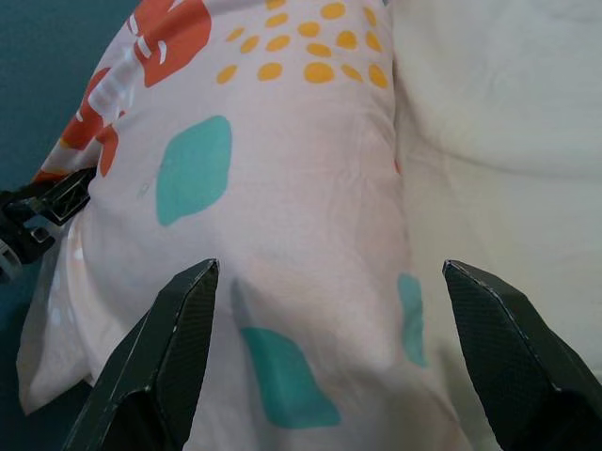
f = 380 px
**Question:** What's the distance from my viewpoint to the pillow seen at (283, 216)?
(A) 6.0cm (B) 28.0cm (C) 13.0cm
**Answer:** (C) 13.0cm

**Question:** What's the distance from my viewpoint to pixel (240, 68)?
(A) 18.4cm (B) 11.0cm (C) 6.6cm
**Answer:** (A) 18.4cm

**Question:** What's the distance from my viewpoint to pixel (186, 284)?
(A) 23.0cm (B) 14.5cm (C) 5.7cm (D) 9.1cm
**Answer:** (D) 9.1cm

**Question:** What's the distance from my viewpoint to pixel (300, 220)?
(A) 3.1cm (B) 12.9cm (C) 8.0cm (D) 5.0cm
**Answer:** (B) 12.9cm

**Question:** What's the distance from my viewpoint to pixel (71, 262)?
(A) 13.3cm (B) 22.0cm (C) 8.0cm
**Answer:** (B) 22.0cm

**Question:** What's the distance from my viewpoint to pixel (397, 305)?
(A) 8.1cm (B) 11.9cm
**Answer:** (B) 11.9cm

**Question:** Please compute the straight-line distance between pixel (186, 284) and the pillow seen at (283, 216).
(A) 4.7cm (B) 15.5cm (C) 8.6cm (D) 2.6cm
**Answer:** (A) 4.7cm

